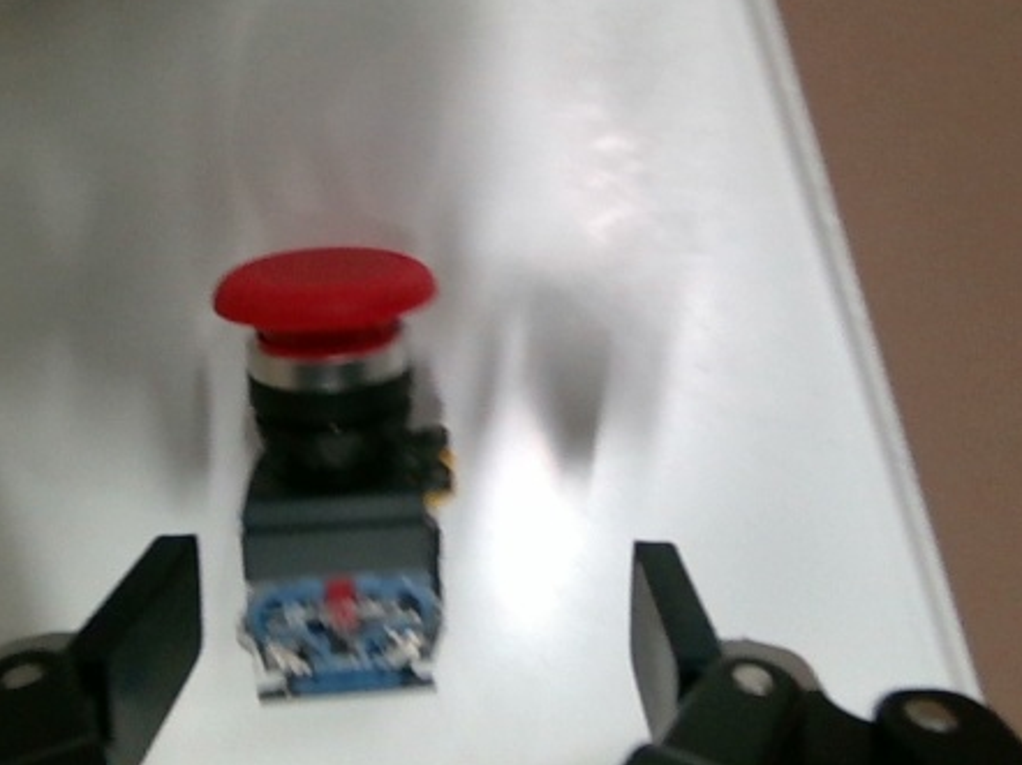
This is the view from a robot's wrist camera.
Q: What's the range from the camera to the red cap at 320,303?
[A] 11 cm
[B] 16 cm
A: B
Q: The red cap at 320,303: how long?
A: 4 cm
